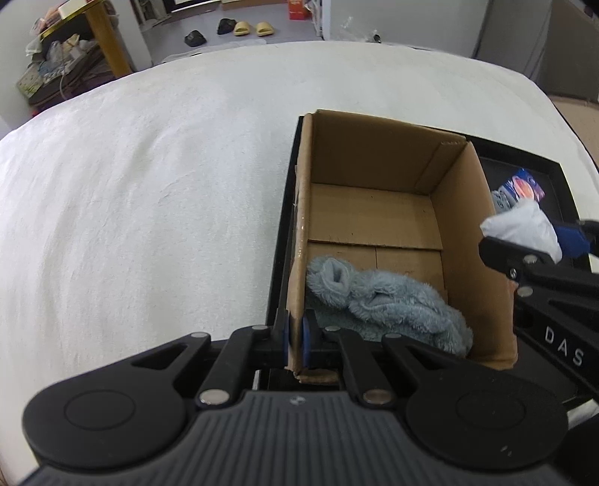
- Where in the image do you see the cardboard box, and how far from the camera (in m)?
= 374,210, 0.27m
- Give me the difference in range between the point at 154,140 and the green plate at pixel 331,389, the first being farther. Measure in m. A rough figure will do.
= no green plate in view
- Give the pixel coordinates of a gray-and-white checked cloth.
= not in the image
